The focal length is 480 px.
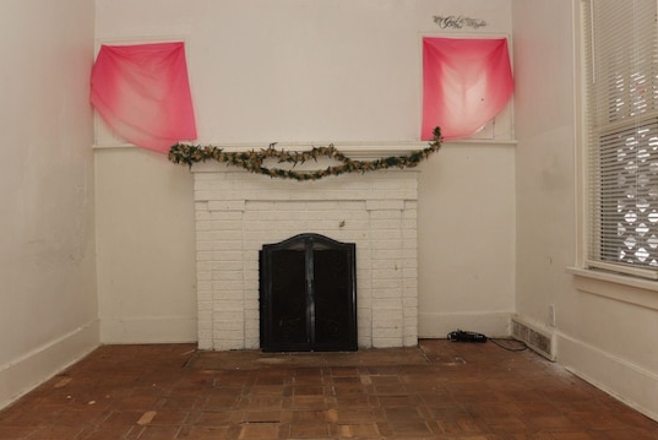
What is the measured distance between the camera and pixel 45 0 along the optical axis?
12.5 ft

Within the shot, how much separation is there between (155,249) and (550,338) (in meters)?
3.70

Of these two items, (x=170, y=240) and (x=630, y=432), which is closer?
(x=630, y=432)

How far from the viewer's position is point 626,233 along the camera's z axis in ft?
10.6

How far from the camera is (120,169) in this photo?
185 inches

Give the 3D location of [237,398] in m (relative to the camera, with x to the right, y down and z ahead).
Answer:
(-0.63, 1.22, 3.26)

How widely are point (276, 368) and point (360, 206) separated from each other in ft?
5.47

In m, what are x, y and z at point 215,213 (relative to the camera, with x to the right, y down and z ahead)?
(-1.07, -0.06, 4.51)

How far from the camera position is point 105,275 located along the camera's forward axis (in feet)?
15.4

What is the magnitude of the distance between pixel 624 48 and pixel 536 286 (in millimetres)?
2094

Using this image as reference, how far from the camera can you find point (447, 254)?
488 centimetres

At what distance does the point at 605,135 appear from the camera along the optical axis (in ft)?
11.4

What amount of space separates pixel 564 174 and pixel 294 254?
237 cm

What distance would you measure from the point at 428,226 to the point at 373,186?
74cm

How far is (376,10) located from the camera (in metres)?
4.81

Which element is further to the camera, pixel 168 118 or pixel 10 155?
pixel 168 118

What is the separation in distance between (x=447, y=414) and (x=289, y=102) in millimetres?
3152

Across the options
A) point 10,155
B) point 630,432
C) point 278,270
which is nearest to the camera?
point 630,432

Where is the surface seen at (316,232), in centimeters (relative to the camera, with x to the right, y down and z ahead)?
(-12, 12, 458)

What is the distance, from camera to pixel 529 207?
4.57 m

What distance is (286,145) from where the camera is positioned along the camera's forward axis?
14.7 ft

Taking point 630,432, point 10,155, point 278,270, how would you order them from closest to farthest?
point 630,432 → point 10,155 → point 278,270
